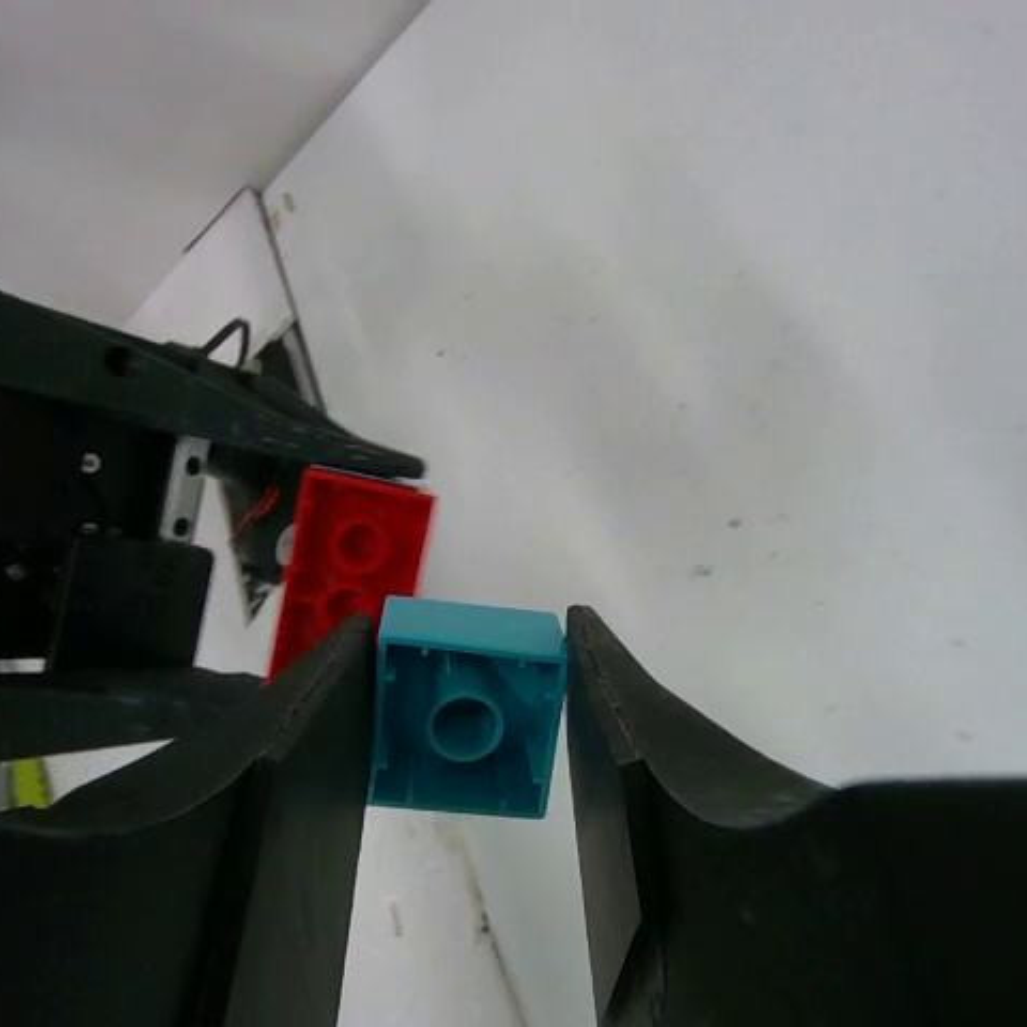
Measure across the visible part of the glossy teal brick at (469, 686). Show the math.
True size: about 3.5 cm
Opposite edges: (458, 812), (477, 605)
Size in pixels = sqrt((477 - 458)^2 + (812 - 605)^2) = 208 px
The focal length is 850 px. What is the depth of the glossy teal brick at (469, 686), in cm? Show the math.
Depth = focal length * true size / size in pixels = 850 * 3.5 / 208 = 14.3 cm
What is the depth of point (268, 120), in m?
0.720
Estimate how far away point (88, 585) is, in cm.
24.1
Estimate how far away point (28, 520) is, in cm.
22.4
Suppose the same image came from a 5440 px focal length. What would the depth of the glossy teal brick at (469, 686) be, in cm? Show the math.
Depth = focal length * true size / size in pixels = 5440 * 3.5 / 208 = 91.5 cm
